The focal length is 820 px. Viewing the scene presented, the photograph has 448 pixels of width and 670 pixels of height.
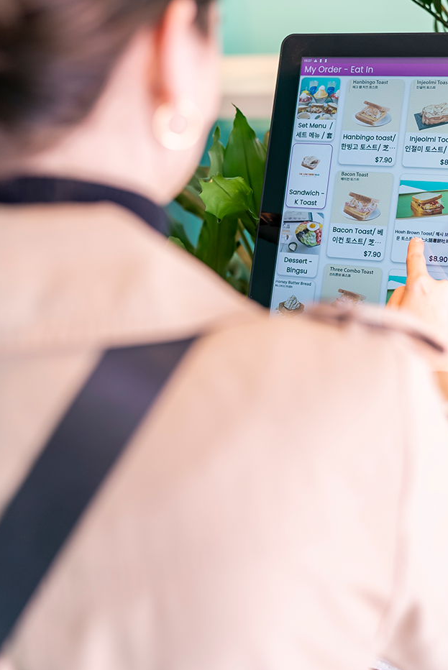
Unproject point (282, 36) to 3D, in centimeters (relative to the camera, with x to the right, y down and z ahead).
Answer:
(16, -83, 224)

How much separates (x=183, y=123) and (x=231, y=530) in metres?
0.26

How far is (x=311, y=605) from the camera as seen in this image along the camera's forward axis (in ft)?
1.46

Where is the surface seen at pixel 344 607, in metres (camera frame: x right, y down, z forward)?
(0.07, 0.15, 0.46)

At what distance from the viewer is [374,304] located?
0.92 meters

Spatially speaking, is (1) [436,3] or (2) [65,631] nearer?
(2) [65,631]

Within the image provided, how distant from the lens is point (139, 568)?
0.43m

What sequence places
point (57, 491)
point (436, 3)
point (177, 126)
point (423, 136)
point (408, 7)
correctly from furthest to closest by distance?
point (408, 7), point (436, 3), point (423, 136), point (177, 126), point (57, 491)

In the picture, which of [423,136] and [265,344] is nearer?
[265,344]

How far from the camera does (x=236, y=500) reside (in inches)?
16.6

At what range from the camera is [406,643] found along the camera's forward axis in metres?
0.54

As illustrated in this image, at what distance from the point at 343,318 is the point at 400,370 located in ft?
0.19

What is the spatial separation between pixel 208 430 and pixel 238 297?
112mm

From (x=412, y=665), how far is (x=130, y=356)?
1.01 feet

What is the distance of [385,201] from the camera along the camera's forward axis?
0.93 meters

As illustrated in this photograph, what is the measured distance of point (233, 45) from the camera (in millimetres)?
2340

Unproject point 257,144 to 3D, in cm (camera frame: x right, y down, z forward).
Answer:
(5, -29, 123)

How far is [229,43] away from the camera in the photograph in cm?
234

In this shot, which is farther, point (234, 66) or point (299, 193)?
point (234, 66)

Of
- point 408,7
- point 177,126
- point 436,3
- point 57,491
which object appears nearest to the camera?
point 57,491

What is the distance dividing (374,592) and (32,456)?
0.67ft

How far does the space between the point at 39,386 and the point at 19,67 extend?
17 centimetres

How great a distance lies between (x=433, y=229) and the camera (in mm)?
906
